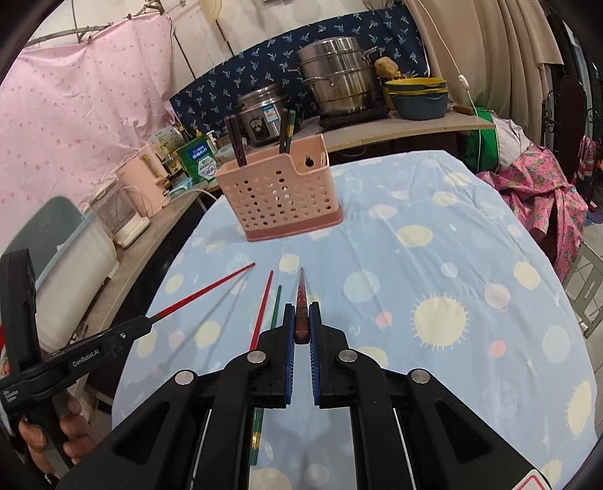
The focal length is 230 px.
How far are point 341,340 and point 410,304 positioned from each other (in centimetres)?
18.3

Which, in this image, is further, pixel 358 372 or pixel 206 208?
pixel 206 208

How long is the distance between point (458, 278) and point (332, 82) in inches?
30.61

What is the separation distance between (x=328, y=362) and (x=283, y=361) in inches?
0.62

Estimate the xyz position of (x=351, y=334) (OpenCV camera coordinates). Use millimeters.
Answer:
(53, 88, 239)

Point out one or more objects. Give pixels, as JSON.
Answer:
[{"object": "dark maroon chopstick", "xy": [302, 298]}]

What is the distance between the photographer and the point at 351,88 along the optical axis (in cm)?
68.3

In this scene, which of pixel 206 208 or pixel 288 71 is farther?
pixel 288 71

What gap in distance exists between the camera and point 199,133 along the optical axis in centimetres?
101.7

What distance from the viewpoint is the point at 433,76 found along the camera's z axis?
2.399ft

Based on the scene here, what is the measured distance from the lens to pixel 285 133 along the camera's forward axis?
0.942 feet

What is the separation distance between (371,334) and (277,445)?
15.3cm

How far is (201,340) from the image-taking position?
0.971ft

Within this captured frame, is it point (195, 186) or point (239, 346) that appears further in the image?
point (195, 186)

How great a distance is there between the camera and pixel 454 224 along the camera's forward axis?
0.295m

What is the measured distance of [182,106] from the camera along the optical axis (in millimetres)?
1059

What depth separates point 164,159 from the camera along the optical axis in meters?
1.054

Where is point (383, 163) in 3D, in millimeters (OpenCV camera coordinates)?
(193, -216, 511)
